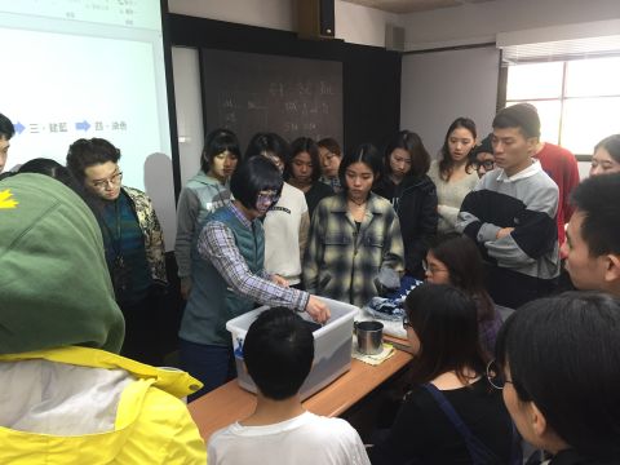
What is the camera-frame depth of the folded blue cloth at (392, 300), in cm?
212.1
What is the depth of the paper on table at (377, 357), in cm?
183.6
